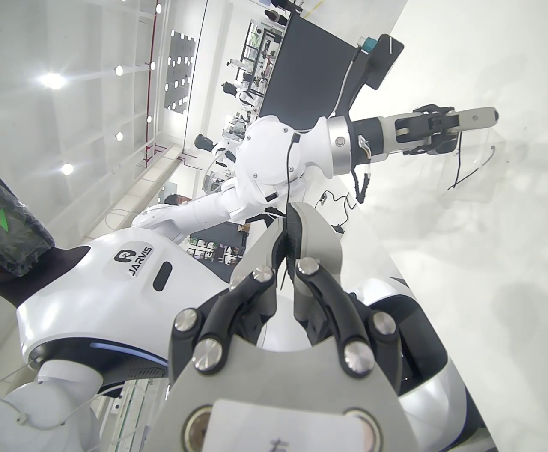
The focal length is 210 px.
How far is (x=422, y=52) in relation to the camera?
45.0 centimetres

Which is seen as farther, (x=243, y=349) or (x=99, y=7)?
(x=99, y=7)

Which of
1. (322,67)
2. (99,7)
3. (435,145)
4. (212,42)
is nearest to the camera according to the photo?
(435,145)

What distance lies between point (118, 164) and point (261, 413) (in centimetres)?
559.8

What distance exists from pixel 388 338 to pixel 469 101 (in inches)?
17.73

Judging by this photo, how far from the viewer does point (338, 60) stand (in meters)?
1.523

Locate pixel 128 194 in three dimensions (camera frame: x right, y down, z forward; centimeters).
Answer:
(-351.8, -45.3, 463.7)

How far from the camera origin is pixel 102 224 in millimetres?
4030

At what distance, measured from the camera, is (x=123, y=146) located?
14.315 ft

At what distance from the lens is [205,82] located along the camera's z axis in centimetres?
509.9

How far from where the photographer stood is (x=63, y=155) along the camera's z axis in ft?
9.796

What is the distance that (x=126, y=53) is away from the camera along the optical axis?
3695 millimetres

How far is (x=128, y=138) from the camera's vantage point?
4429mm

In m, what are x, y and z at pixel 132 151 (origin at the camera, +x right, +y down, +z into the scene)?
(-3.457, -1.494, 4.681)

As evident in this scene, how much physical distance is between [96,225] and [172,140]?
3.107 metres

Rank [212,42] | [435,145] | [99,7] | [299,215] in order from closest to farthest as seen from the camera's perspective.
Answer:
[299,215], [435,145], [99,7], [212,42]

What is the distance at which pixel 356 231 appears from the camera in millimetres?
1504

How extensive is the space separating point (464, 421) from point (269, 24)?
19.485 feet

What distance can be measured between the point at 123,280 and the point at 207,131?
6.126 m

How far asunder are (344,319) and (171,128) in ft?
22.415

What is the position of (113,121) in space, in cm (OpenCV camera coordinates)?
(-330.6, -185.7, 386.9)

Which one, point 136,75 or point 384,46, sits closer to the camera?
point 384,46

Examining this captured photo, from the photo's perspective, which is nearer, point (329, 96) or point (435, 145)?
point (435, 145)
